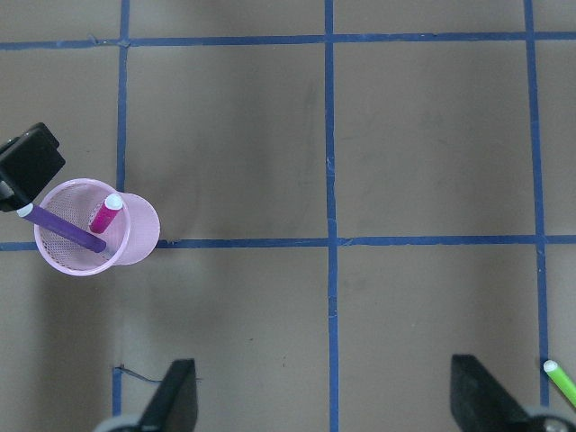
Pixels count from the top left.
Find the distance between the spot at pixel (289, 357) and the camera. Roughly is fine.
19 in
what is distance of the spot at pixel (304, 135) to the camera
Roughly is fine.
19 in
Depth reading at the spot at pixel (457, 137)? Roughly is fine.
19 in
I'd like the distance from the camera to the spot at pixel (473, 275). Roughly is fine.
19 in
Let me check the distance from the spot at pixel (188, 91) to the spot at pixel (457, 137). Roughly is fine.
13 in
Estimate the distance from the camera to the spot at pixel (120, 273). Roughly is fine.
19 in
From the viewpoint of this shot, is the spot at pixel (296, 401) under 40 in away? Write 1 for yes and 0 for no.
1
